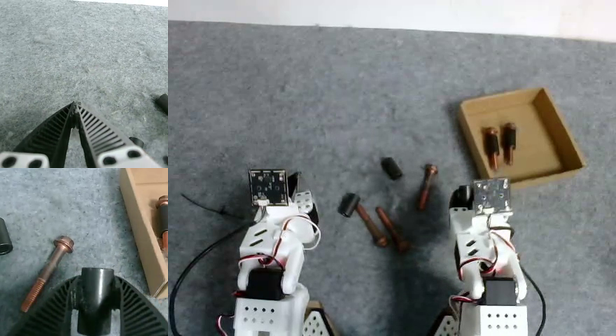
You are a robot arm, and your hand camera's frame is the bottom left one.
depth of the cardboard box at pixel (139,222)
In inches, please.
around 7.4 in
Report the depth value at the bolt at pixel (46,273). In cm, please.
around 18.6 cm
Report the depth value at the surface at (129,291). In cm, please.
around 10.7 cm
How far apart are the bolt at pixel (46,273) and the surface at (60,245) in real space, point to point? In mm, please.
around 30 mm
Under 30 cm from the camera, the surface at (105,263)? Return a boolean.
true
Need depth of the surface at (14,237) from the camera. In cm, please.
around 21.3 cm
